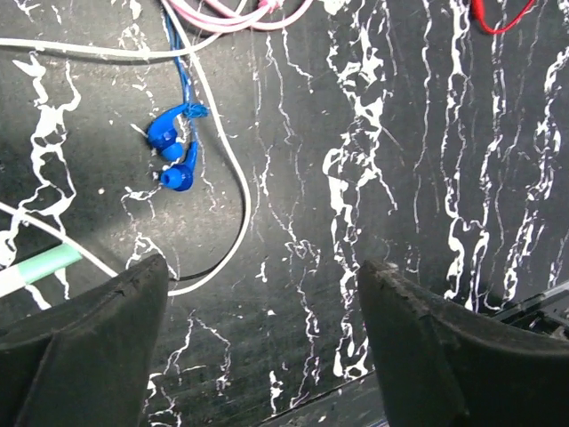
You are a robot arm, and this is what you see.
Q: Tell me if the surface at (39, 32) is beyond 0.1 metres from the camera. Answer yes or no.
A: yes
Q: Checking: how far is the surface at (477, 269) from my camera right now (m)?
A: 0.422 metres
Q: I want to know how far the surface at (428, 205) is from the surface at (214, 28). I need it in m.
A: 0.243 metres
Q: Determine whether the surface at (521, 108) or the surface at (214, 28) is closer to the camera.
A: the surface at (214, 28)
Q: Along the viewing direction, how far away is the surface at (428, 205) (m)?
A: 0.359 metres
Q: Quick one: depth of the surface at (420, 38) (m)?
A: 0.312 metres
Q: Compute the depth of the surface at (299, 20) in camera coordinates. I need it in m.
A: 0.255 metres
